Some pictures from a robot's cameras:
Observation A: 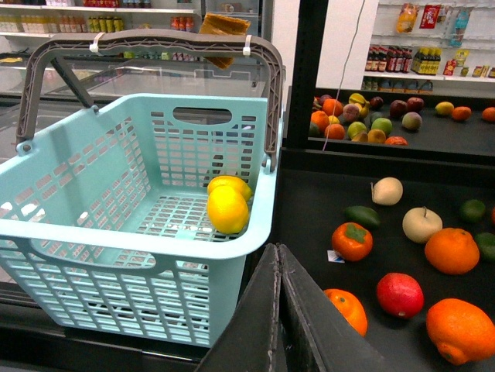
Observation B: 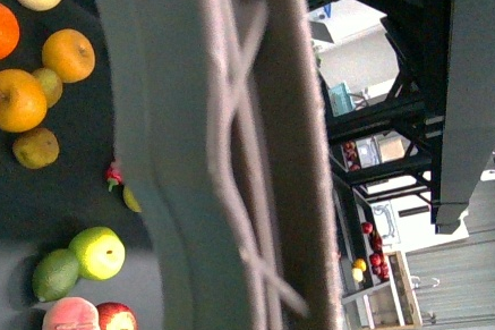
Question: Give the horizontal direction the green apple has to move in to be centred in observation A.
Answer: left

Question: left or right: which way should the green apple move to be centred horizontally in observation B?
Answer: right

